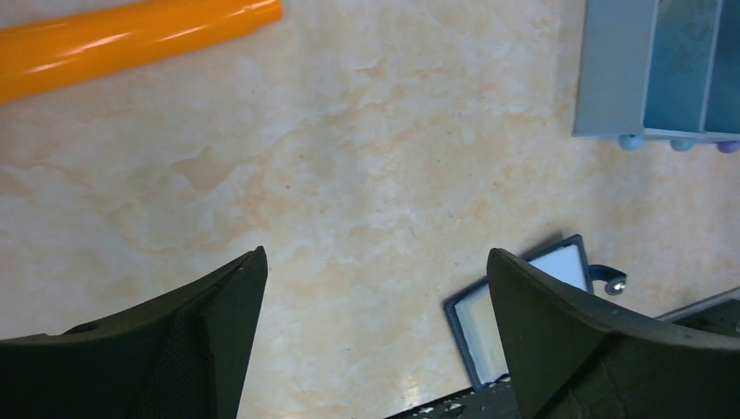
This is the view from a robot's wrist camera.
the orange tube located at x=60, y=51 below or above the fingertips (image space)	above
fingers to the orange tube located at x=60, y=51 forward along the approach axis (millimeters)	114
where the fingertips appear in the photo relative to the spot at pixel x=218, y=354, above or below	above
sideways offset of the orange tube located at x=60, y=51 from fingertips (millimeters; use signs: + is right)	-172
